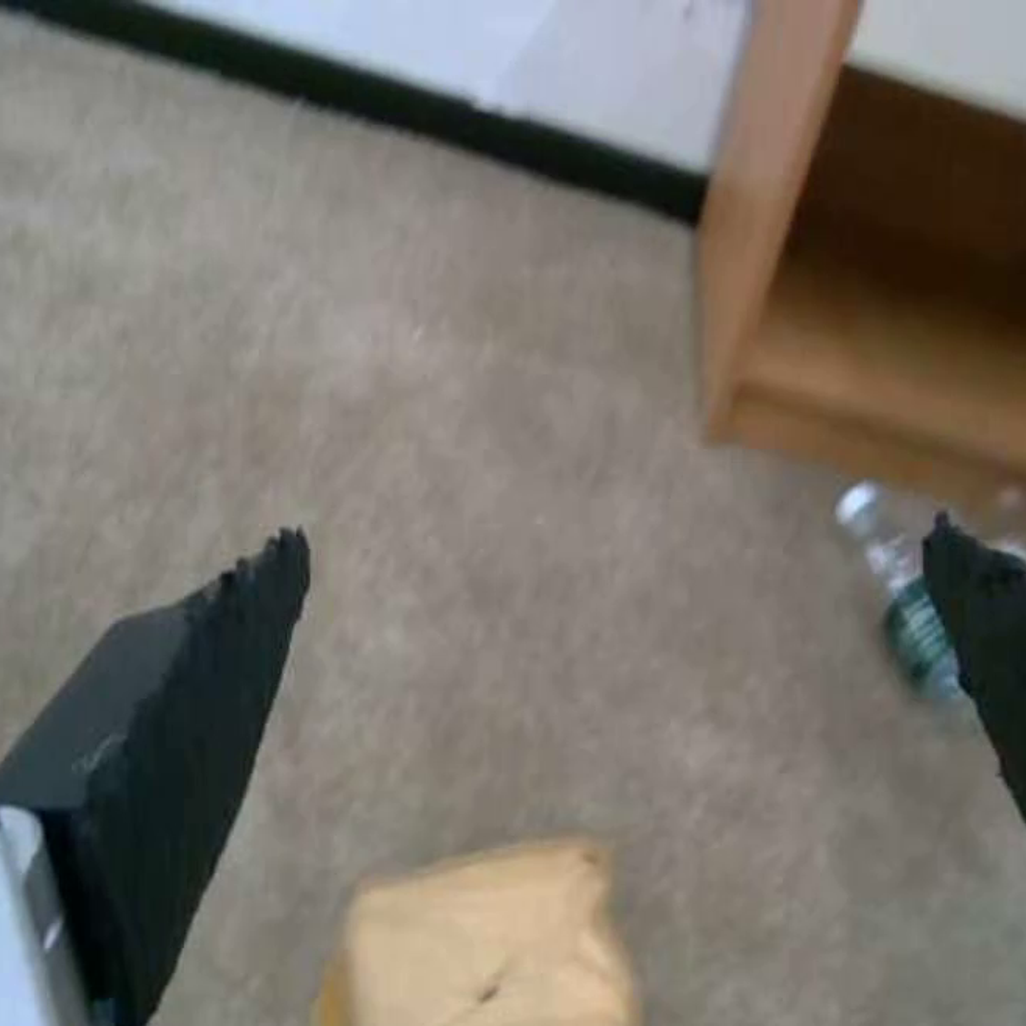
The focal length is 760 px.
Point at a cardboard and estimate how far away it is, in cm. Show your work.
Location: (487, 951)
Opposite edges: (337, 944), (622, 944)
Apparent size = 622 - 337 = 285 px
Actual size ≈ 14.4 cm
Depth = focal length · actual size / apparent size = 760 · 14.4 / 285 = 38.4 cm
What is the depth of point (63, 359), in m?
0.626
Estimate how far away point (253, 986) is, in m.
0.417
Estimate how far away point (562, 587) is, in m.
0.609
